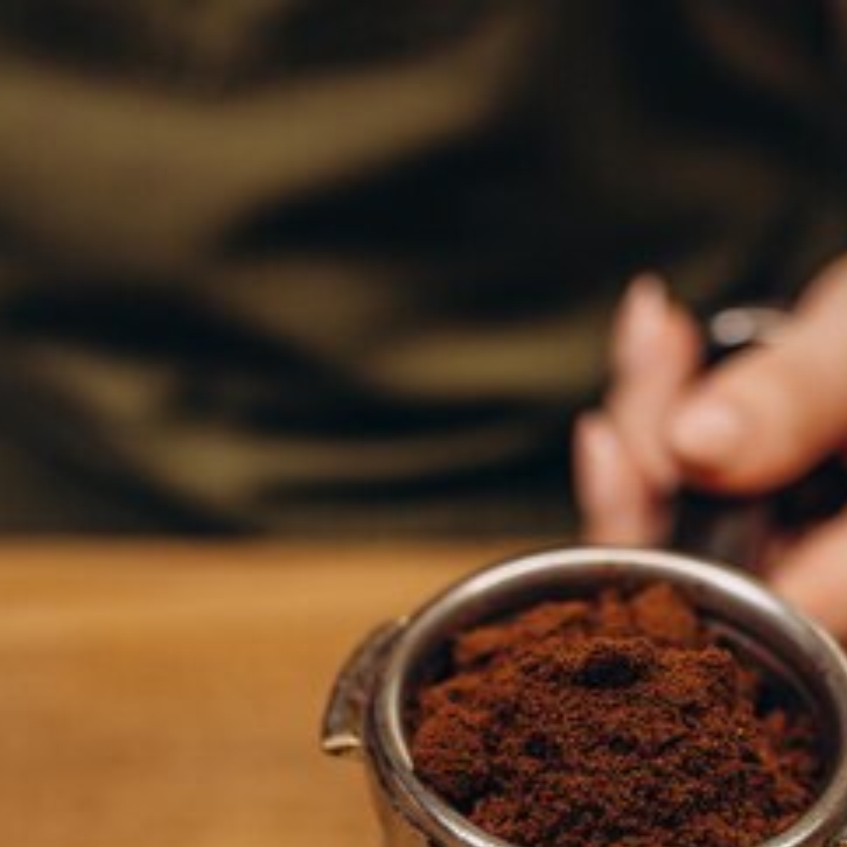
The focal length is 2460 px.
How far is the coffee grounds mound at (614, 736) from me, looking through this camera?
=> 336 millimeters
